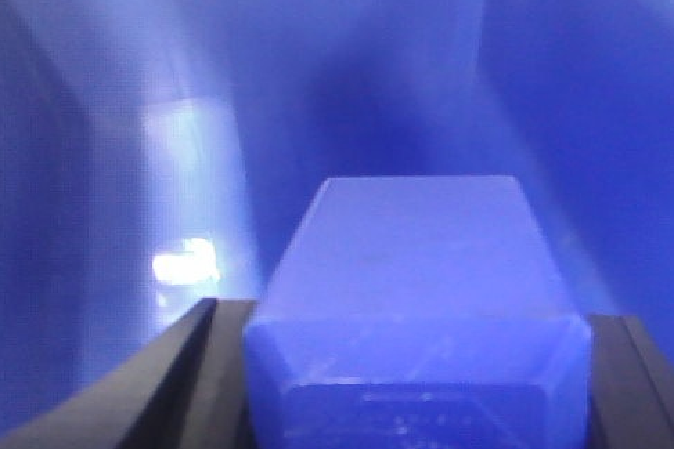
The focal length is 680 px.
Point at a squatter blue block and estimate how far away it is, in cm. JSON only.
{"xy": [420, 341], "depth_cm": 8.2}
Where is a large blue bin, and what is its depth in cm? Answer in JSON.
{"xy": [183, 65], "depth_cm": 45.6}
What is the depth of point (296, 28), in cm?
45.5
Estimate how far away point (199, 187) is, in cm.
43.2
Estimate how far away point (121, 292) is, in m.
0.38
